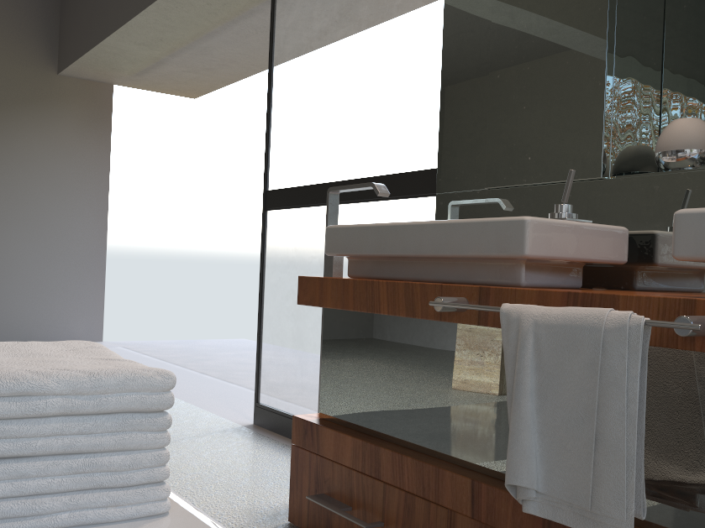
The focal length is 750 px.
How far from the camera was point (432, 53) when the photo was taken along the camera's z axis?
4.91m

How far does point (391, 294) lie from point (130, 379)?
3.91 feet

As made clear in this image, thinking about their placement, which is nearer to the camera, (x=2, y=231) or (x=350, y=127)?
(x=350, y=127)

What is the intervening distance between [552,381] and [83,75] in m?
5.99

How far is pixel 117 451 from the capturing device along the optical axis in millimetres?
640

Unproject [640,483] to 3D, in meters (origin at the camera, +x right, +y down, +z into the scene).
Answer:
(0.45, 0.34, 1.17)

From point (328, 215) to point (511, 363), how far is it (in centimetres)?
111

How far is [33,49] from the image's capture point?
625cm

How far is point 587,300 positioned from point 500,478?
449 millimetres

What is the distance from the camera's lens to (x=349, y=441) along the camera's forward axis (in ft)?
6.23

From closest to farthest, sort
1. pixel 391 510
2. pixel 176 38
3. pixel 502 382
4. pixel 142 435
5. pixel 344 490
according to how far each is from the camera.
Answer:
pixel 142 435
pixel 502 382
pixel 391 510
pixel 344 490
pixel 176 38

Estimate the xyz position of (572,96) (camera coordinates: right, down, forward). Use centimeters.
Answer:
(57, -43, 193)

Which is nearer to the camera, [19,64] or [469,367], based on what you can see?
[469,367]

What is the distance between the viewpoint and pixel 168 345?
21.5 feet

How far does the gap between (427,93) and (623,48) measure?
312cm

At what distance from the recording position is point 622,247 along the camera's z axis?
172 cm

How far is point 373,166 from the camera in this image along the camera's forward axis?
522 cm

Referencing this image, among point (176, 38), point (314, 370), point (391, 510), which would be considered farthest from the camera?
point (314, 370)

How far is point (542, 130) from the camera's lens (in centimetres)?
201

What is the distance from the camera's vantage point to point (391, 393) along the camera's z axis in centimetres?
185

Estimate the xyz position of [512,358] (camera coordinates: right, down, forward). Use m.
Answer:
(0.29, 0.17, 1.36)

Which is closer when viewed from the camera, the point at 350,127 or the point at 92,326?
the point at 350,127

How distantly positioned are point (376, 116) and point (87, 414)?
4765 mm
